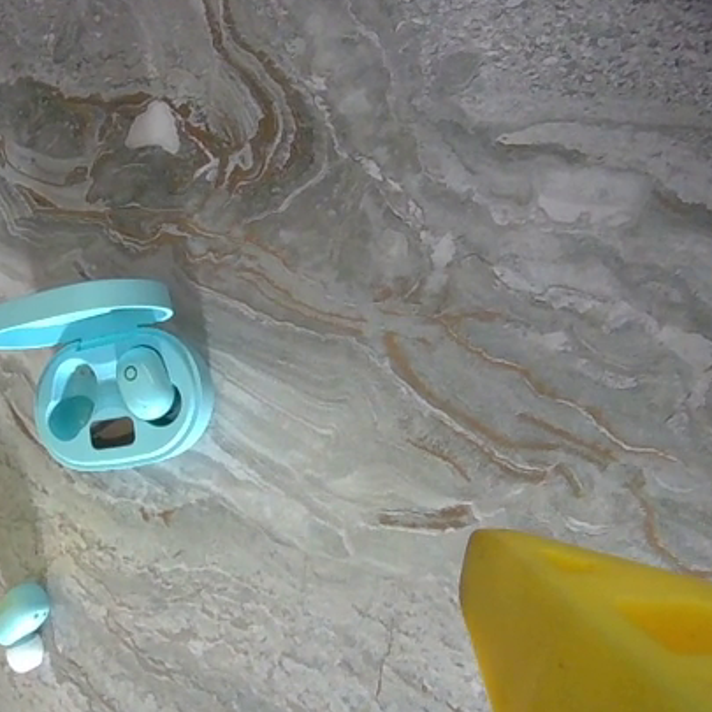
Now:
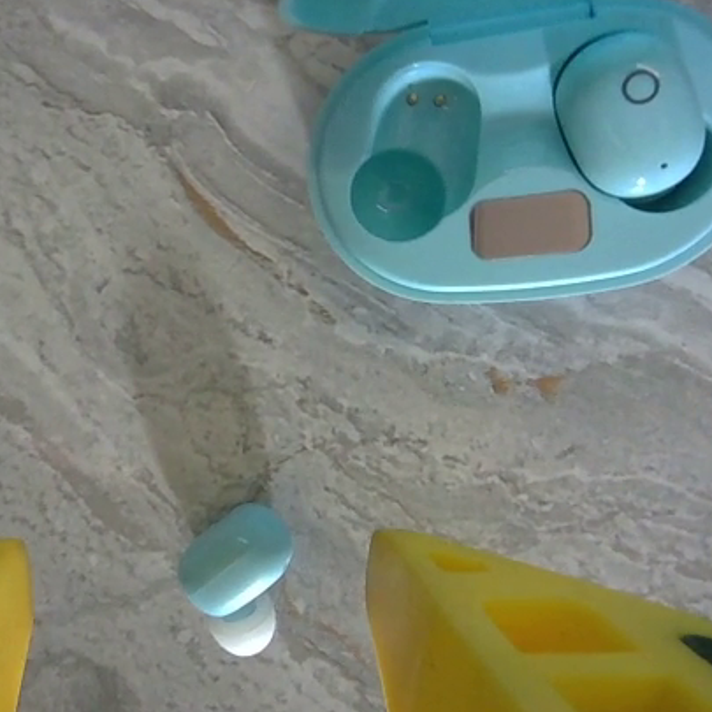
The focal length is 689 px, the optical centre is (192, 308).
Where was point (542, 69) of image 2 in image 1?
[114, 361]
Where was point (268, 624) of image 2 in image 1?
[40, 657]
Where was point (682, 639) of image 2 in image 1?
on the gripper
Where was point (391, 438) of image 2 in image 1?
[99, 546]
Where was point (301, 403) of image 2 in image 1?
[60, 527]
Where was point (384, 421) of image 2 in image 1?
[96, 536]
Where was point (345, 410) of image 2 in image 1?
[79, 530]
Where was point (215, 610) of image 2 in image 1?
[3, 642]
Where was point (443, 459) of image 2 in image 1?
[123, 558]
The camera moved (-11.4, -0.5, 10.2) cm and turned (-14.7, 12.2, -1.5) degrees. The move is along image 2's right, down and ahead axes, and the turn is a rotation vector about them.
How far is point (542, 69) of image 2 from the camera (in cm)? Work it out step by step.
Same point in image 1: (114, 361)
Lens distortion: small
With the camera's turn undone = (114, 361) rotated by (14.7, -12.2, 1.5) degrees = (-43, 176)
Parallax in x = -43 - 542 = -585 px
Pixels from centre = -43 - 192 = -235 px
Depth = (focal length · move right - pixels from centre · move ahead) / parallax = (689 · (-11.4) - (-235) · 10.2) / (-585) = (-7854.6 - (-2397)) / (-585) = -5457.6 / (-585) = 9.3 cm
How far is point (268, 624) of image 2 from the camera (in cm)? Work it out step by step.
Same point in image 1: (40, 657)
Lens distortion: small
With the camera's turn undone = (40, 657) rotated by (14.7, -12.2, 1.5) degrees = (-109, 466)
Parallax in x = -109 - 268 = -377 px
Pixels from centre = -109 - 192 = -301 px
Depth = (focal length · move right - pixels from centre · move ahead) / parallax = (689 · (-11.4) - (-301) · 10.2) / (-377) = (-7854.6 - (-3070.2)) / (-377) = -4784.4 / (-377) = 12.7 cm
